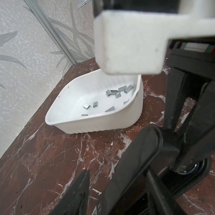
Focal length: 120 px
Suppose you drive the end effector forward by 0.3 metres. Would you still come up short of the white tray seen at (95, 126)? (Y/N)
N
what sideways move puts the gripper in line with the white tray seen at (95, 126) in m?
0.044 left
